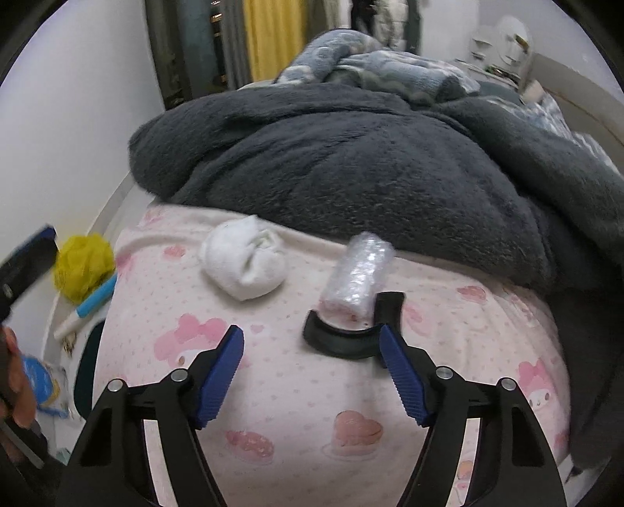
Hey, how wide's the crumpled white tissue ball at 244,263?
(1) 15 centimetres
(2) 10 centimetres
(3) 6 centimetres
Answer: 3
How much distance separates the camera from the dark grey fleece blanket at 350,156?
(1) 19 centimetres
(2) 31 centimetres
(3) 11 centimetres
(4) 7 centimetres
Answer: 1
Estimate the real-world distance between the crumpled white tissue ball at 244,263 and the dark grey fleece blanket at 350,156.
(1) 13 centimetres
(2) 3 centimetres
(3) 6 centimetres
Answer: 1
